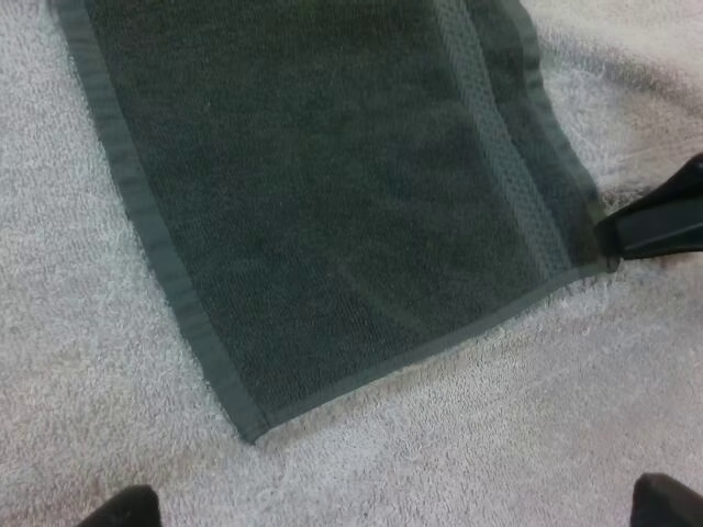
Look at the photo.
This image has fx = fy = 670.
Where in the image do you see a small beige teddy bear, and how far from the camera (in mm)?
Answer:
not in this picture
depth from camera for the flat towel located at (331, 187)
Use mm.
Answer:
335 millimetres
